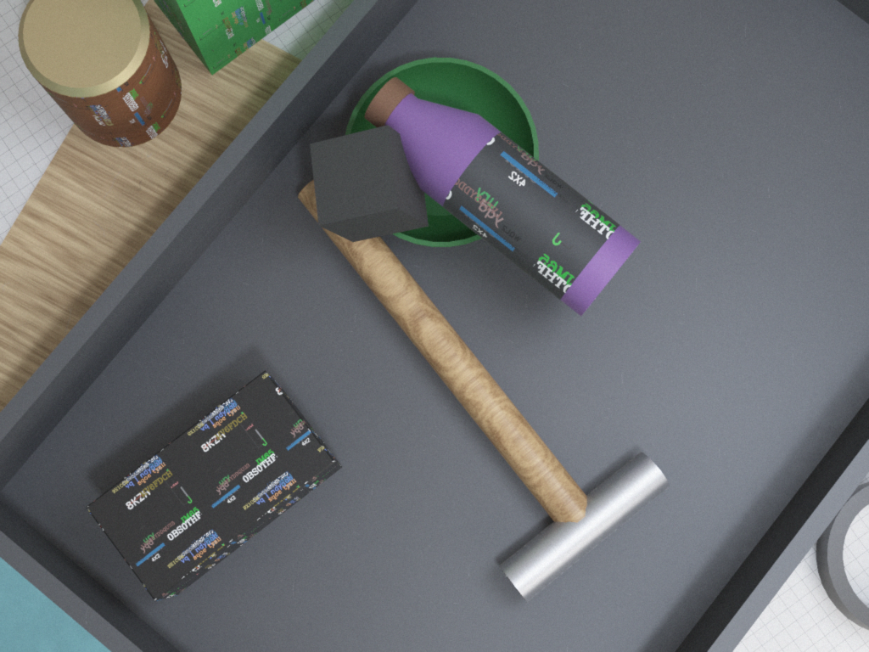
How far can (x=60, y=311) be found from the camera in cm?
85.1

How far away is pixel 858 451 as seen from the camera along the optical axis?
769 mm

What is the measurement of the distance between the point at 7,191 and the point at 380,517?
0.314 meters

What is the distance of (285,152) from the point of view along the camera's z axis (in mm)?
857

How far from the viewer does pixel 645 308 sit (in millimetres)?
850

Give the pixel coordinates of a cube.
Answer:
(366, 186)

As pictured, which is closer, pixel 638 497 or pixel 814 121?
pixel 638 497

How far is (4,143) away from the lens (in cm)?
87.0

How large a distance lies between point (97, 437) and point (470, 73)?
320mm

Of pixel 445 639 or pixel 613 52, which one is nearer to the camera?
pixel 445 639

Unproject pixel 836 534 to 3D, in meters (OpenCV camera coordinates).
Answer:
(0.239, 0.124, 0.812)

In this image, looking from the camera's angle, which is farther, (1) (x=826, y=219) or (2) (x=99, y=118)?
(1) (x=826, y=219)

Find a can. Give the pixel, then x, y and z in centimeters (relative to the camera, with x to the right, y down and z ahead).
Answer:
[102, 67], at (-18.5, -14.4, 76.0)

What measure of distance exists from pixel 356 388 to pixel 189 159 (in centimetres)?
18.2

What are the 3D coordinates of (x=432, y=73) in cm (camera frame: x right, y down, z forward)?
(-0.1, -15.6, 84.3)

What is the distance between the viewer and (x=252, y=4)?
82.2 cm

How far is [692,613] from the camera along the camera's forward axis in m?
0.823

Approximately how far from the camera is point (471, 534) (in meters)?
0.829

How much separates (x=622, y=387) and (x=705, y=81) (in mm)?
205
